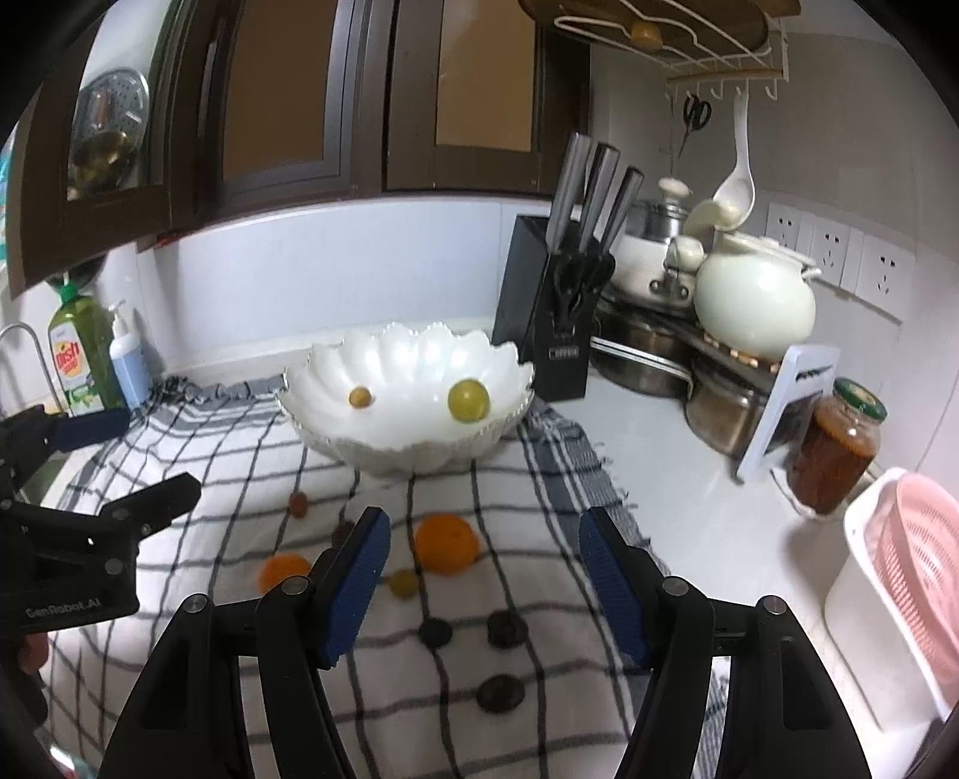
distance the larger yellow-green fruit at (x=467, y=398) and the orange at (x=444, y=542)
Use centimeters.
About 18 cm.
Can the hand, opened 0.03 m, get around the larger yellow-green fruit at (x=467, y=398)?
no
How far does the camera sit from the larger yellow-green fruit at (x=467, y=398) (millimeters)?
Around 395 mm.
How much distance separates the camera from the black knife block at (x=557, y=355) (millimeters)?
The camera is 443 mm from the black knife block at (x=557, y=355).
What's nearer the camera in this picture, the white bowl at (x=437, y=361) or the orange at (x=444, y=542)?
The orange.
